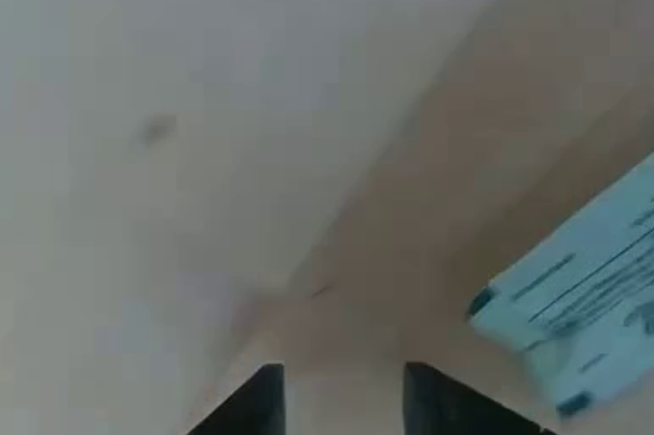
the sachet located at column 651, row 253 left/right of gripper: right
